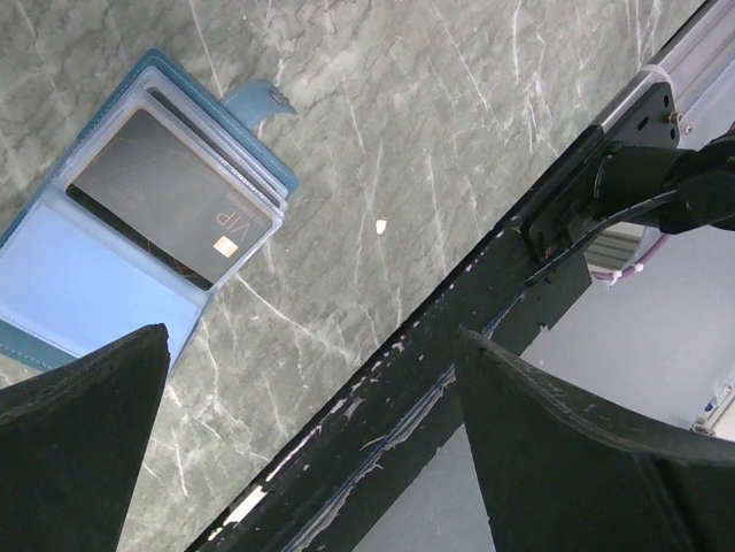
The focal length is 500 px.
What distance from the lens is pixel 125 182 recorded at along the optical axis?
223mm

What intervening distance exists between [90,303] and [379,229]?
183 mm

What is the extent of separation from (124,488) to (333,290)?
0.221 m

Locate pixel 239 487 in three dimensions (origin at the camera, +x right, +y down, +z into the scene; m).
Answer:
(-0.087, 0.143, 0.328)

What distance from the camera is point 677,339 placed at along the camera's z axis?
0.618m

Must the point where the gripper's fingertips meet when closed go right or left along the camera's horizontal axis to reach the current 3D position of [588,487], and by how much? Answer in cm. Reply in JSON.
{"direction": "right", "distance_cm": 5.0}

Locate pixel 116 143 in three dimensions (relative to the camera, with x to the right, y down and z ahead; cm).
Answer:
(-11.3, -6.0, 21.5)

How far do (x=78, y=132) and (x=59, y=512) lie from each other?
0.195 metres

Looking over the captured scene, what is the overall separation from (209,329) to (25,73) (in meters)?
0.157

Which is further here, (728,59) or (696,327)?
(696,327)

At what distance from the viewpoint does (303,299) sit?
317 millimetres

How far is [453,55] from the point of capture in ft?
1.089

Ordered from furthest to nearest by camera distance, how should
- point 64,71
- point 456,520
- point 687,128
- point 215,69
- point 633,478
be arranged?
point 687,128 → point 456,520 → point 215,69 → point 64,71 → point 633,478

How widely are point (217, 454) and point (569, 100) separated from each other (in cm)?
37.3

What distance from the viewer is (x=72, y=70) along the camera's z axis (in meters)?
0.217

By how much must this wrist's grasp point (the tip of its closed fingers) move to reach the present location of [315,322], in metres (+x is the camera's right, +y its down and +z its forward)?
(-0.017, 0.012, 0.178)

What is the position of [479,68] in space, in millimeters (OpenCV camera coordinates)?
(76, -142, 347)

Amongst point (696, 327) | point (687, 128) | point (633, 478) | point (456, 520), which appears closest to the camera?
point (633, 478)

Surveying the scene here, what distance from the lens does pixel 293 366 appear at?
0.327 m

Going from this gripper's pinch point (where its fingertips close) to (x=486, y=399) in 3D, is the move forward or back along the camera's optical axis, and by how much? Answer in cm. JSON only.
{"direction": "back", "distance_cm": 2.7}

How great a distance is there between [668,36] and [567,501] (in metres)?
0.505

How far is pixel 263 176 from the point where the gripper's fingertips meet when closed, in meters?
0.141

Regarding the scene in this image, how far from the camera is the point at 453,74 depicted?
33.6 cm

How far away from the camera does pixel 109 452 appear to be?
0.106 m

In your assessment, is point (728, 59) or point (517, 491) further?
point (728, 59)

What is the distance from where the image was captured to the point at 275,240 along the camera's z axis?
0.970 ft

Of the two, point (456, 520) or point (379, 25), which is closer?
point (379, 25)
